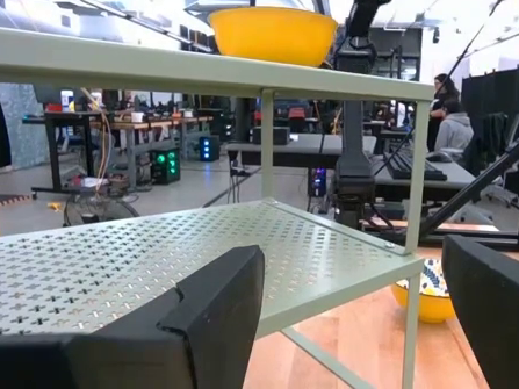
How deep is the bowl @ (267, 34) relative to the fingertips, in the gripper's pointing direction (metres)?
Approx. 0.236 metres.

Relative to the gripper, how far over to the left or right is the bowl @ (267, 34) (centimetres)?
Left by 5.1 centimetres.

